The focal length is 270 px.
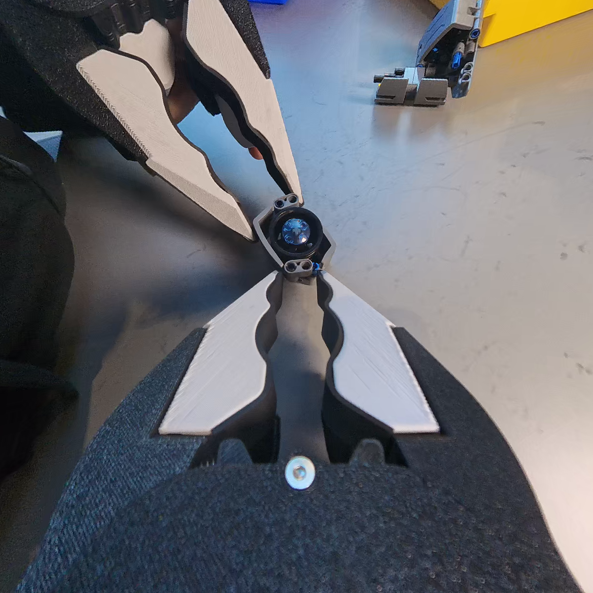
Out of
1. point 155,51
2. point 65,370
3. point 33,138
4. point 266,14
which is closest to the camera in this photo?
point 155,51

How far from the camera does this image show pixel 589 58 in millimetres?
215

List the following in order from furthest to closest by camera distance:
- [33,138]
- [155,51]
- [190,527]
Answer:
[33,138]
[155,51]
[190,527]

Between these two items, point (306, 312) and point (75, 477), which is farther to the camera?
point (306, 312)

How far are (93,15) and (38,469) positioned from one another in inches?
8.99

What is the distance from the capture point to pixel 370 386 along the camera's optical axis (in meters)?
0.072

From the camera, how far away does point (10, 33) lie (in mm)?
106

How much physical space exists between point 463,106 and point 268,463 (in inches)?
11.63

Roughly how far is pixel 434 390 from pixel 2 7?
0.657ft

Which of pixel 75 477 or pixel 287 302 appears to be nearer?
pixel 75 477

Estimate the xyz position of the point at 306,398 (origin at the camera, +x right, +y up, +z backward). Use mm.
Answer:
(6, -58, -150)

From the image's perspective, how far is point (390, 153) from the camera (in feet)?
0.683

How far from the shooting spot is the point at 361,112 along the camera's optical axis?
9.04 inches

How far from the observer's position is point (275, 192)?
0.210 m

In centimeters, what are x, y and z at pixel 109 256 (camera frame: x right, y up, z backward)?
(-14.3, 3.1, -20.9)

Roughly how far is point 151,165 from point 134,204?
0.117 meters

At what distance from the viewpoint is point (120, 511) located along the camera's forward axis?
5.0 cm

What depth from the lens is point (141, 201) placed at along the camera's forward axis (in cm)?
22.7

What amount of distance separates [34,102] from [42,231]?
0.146 m

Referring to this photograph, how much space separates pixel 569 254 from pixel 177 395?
8.75 inches

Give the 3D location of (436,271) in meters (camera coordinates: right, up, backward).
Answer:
(0.089, 0.016, -0.166)

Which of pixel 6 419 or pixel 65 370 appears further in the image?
pixel 65 370

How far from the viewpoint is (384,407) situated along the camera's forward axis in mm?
67
